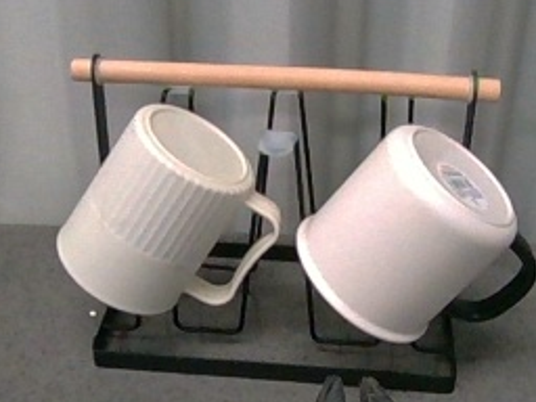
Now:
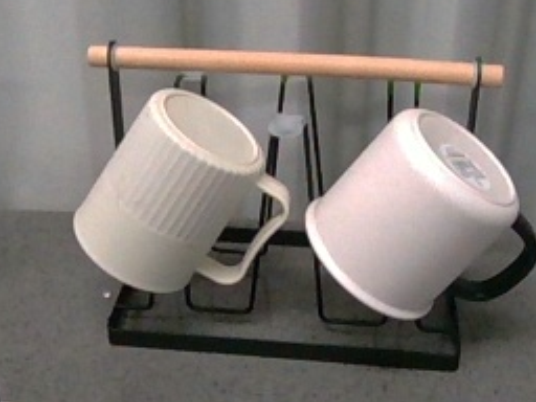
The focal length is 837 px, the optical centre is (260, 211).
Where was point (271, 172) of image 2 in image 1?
[261, 189]
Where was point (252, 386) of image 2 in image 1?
out of view
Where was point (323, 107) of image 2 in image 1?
[314, 118]
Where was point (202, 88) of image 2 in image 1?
[189, 102]
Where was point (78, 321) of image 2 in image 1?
[63, 341]
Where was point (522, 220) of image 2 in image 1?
[520, 240]
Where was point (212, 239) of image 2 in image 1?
[201, 258]
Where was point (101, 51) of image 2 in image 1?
[85, 64]
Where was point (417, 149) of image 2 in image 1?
[412, 168]
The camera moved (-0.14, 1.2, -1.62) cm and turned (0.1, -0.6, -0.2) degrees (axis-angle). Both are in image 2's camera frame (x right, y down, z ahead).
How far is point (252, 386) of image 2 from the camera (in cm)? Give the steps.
Same point in image 1: out of view, so can't triangulate
Depth by eye ≈ 50.9 cm
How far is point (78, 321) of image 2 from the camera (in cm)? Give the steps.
Same point in image 1: (63, 341)
Lens distortion: small
Corrected for the turn = (63, 341) rotated by (-0.1, 0.6, 0.2) degrees = (72, 342)
Shift in y = 342 - 321 = 21 px
Pixels from centre = 342 - 211 = 131 px
Depth = (focal length · move down - pixels from centre · move ahead) / shift = (837 · 1.2 - 131 · (-1.62)) / 21 = (1004.4 - (-212.22)) / 21 = 1216.62 / 21 = 57.9 cm
